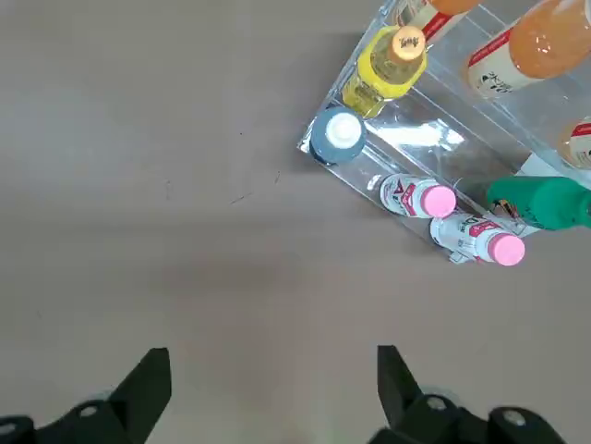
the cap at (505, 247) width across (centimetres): 4.3
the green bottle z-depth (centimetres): 41.3
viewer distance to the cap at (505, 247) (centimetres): 44.1
